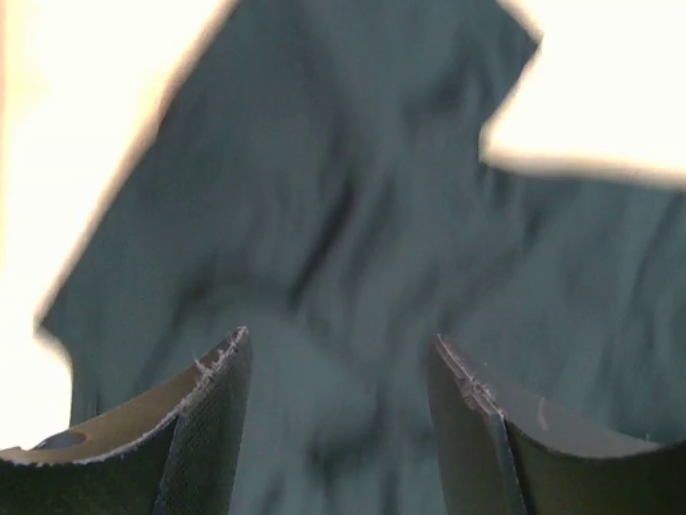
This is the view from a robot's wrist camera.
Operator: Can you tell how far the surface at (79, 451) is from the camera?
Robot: Roughly 6.5 cm
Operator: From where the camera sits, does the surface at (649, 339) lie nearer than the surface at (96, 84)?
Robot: Nope
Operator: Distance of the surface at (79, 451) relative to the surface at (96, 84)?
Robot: Roughly 23.8 cm
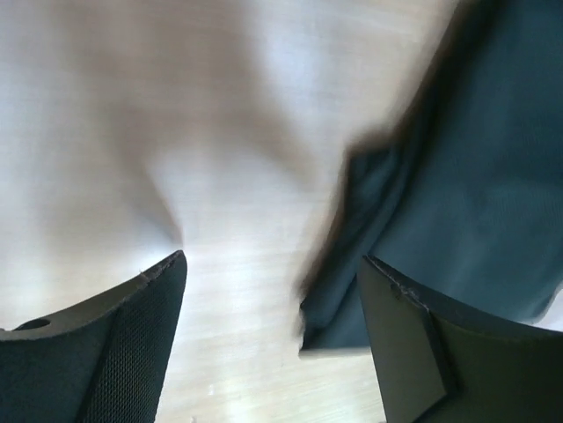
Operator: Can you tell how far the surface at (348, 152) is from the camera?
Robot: Roughly 15.7 cm
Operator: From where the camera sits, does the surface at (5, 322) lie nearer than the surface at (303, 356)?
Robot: Yep
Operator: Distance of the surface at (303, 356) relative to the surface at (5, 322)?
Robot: Roughly 21.0 cm
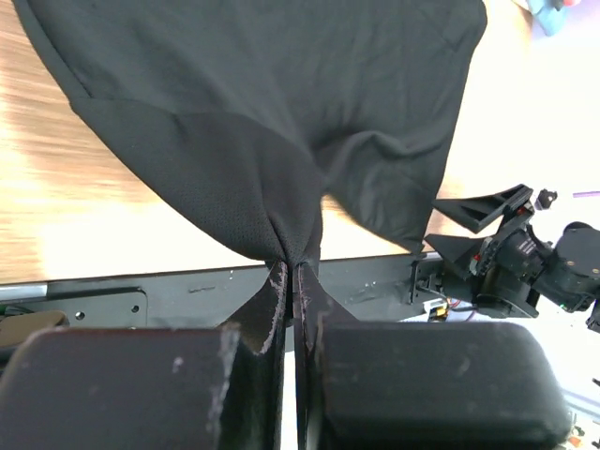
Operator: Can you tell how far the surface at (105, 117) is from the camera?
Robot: Roughly 25.9 cm
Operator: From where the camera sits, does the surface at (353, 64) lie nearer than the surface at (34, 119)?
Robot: Nope
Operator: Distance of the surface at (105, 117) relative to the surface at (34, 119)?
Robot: Roughly 4.5 cm
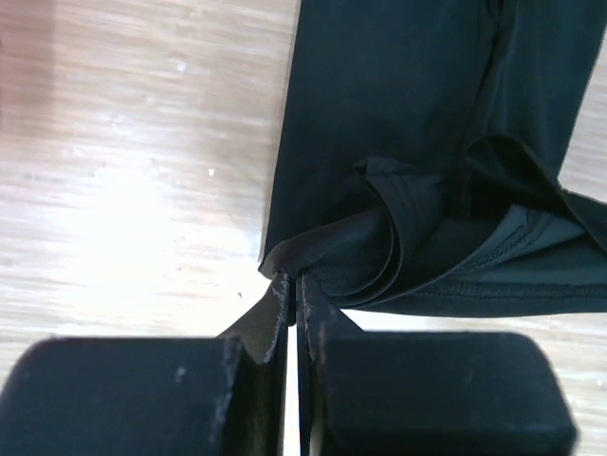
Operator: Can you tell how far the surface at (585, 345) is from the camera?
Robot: Roughly 34.2 cm
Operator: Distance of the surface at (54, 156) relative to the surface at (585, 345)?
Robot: Roughly 47.1 cm
